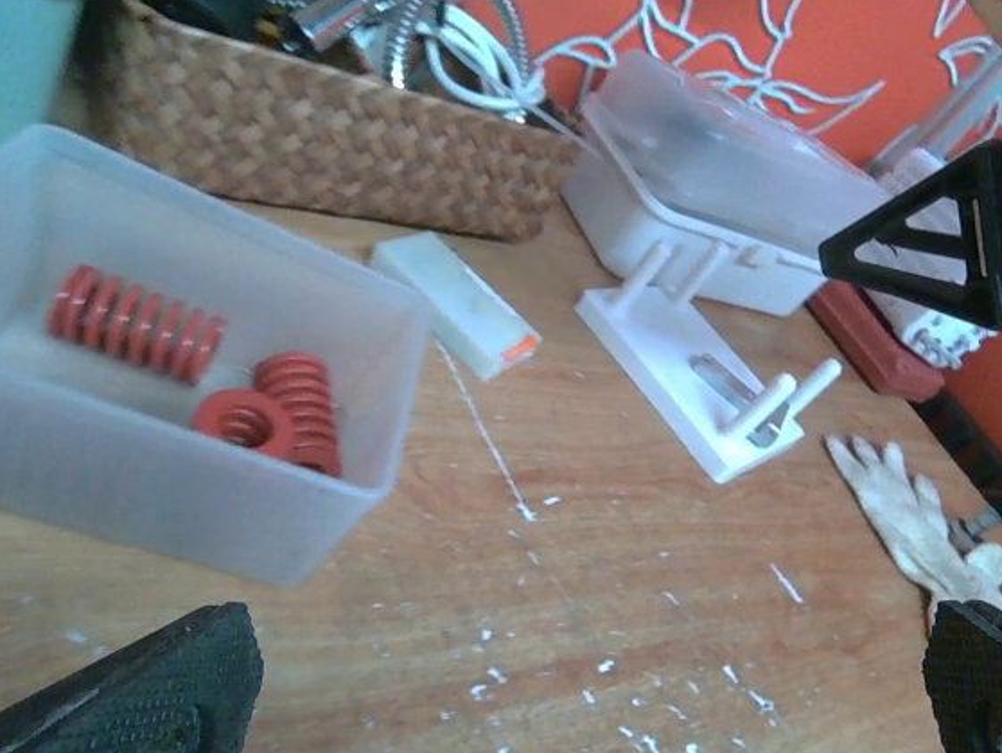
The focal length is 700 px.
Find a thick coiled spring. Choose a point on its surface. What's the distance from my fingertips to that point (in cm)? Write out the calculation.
Where the fingertips would meet: pixel (590, 636), depth ≈ 9.5 cm
Thick coiled spring: pixel (99, 313), depth ≈ 24.7 cm
Forward = object depth - fingertip depth = 24.7 - 9.5 = 15.2 cm
Right of the fingertips ≈ -17.4 cm
Down from the fingertips ≈ -6.1 cm
Total distance = √(forward² + right² + down²) = √(15.2² + (-17.4)² + (-6.1)²) = 23.9 cm
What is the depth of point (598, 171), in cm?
56.2
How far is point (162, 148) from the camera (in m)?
0.33
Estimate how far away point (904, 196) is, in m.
0.26
